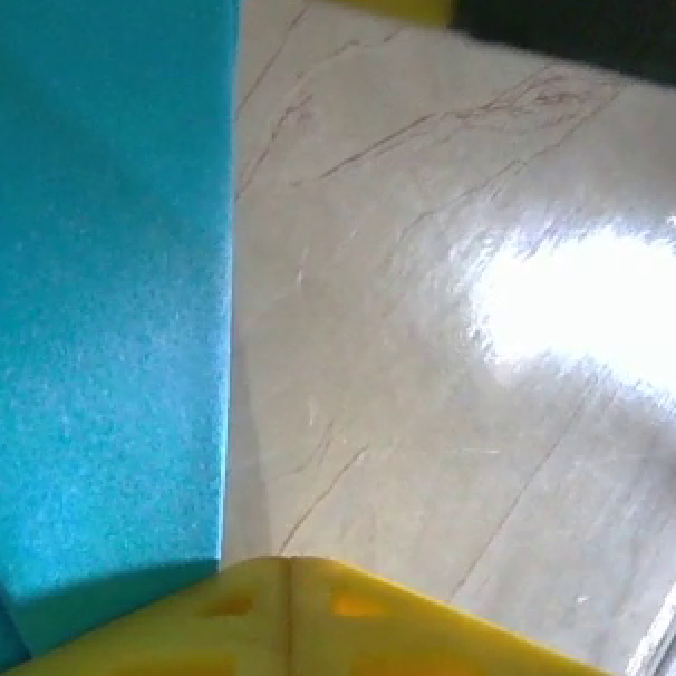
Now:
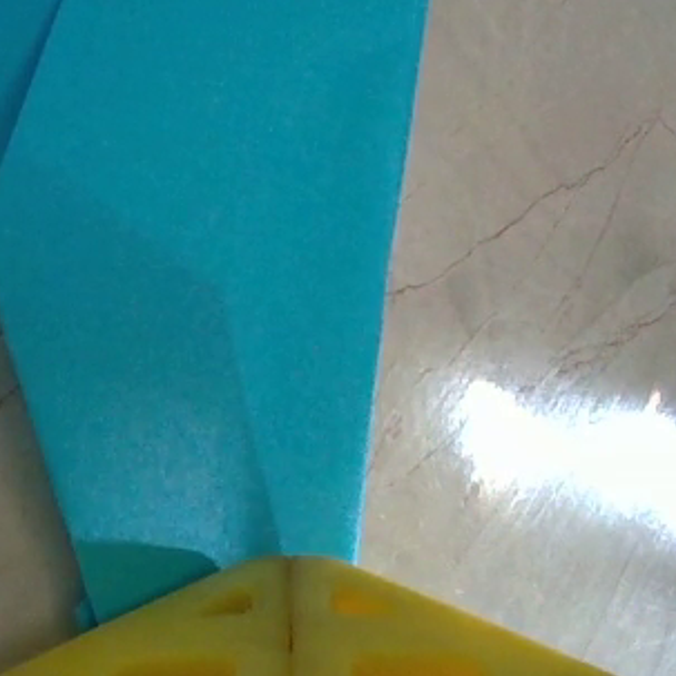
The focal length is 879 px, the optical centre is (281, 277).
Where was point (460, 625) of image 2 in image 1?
on the gripper
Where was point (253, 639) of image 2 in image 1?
on the gripper
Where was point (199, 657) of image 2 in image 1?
on the gripper
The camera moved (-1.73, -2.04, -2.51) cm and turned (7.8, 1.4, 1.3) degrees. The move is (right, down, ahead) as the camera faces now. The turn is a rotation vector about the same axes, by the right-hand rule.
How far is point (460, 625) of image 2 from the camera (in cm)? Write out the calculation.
Same point in image 1: it moves with the camera, so can't triangulate
Estimated depth ≈ 7.5 cm
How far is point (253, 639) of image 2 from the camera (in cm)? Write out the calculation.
Same point in image 1: it moves with the camera, so can't triangulate
Estimated depth ≈ 7.3 cm
